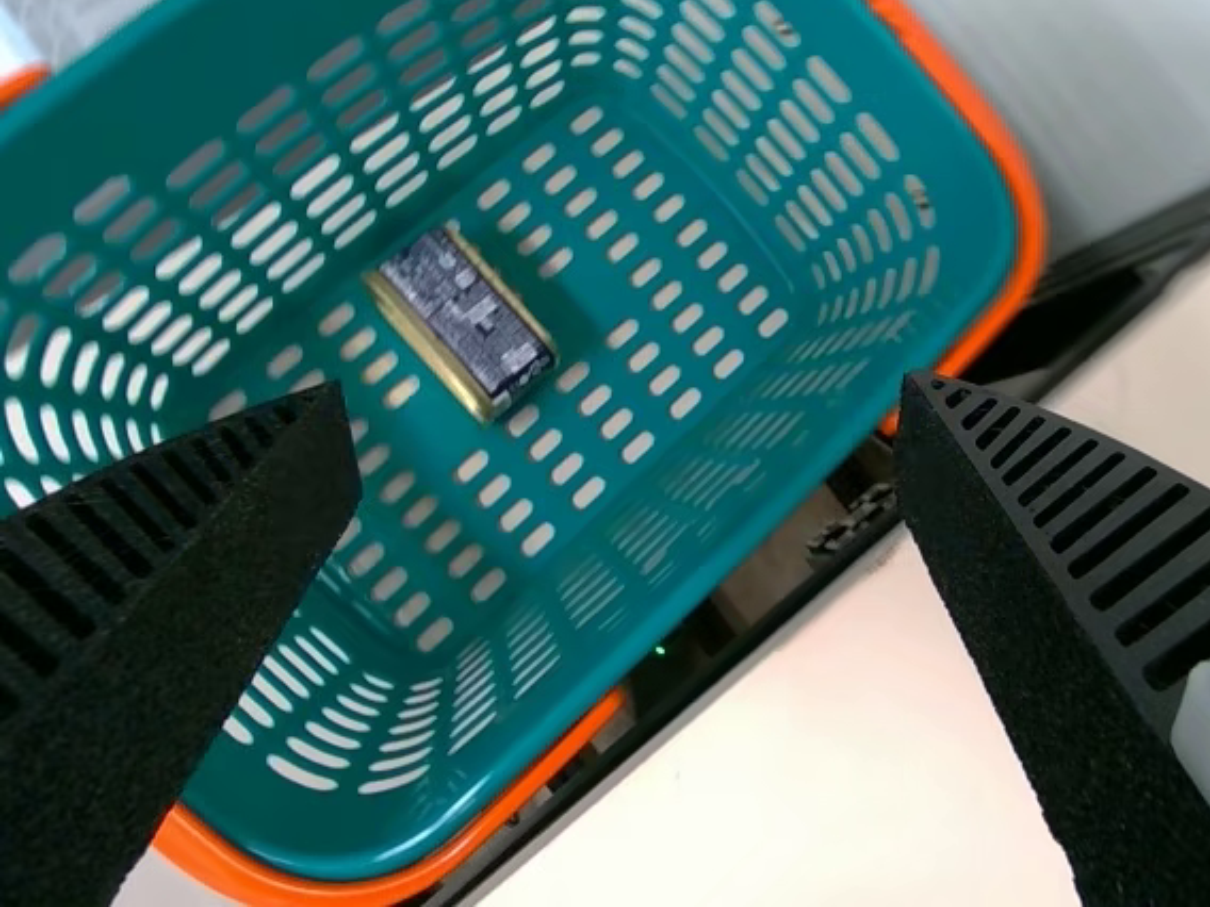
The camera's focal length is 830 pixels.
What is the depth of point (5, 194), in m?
0.265
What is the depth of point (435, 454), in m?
0.452
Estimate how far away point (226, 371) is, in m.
0.440
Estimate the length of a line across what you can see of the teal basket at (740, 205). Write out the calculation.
True size ~ 25.7 cm
Edges: (153, 8), (706, 593)
Apparent size = sqrt((706 - 153)**2 + (593 - 8)**2) = 805 px
